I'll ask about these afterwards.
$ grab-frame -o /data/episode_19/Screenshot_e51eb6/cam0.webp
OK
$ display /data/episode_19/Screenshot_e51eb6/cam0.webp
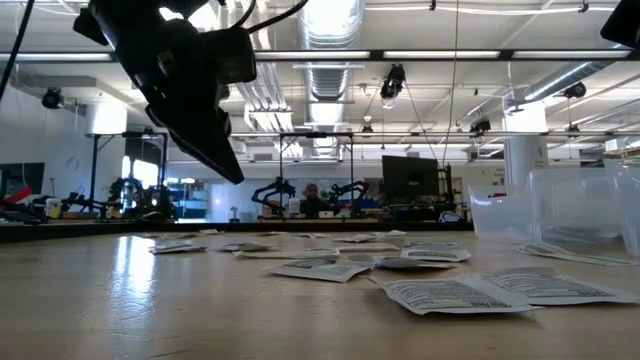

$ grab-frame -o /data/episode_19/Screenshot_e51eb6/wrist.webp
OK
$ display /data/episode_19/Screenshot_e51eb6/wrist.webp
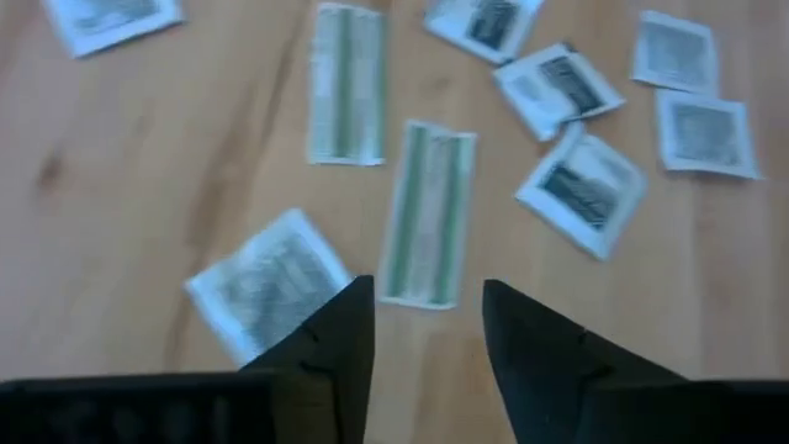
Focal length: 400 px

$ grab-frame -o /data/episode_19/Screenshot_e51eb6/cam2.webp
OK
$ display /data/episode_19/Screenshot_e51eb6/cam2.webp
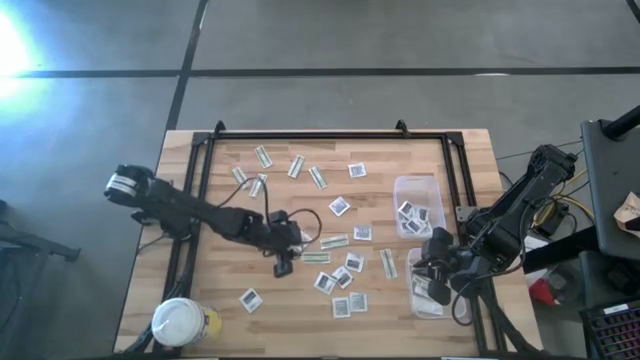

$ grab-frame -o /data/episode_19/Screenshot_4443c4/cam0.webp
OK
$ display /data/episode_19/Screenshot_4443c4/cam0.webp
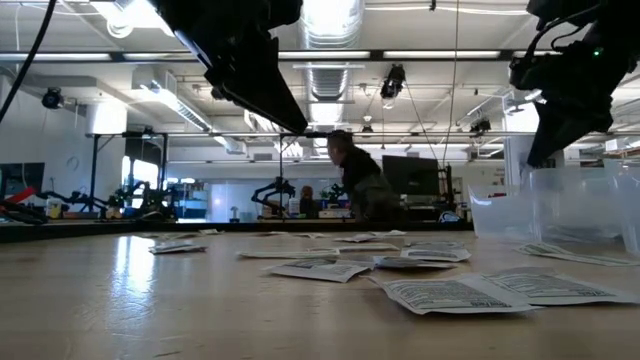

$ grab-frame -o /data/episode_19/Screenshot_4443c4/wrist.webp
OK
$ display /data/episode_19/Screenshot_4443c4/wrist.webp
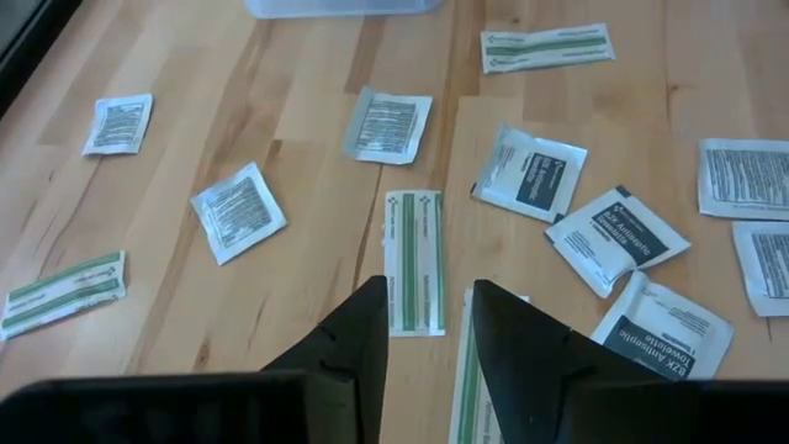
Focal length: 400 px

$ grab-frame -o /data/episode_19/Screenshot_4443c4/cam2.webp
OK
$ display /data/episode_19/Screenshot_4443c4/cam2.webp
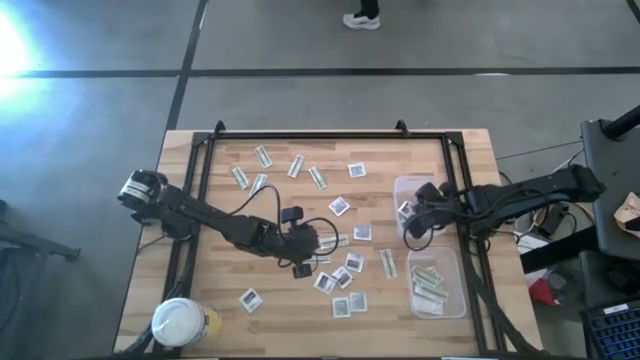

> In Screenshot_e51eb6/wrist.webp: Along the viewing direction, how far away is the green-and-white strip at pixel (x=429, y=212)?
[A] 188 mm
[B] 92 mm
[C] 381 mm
[A]
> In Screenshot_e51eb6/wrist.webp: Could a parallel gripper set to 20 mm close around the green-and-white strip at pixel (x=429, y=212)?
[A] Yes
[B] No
[B]
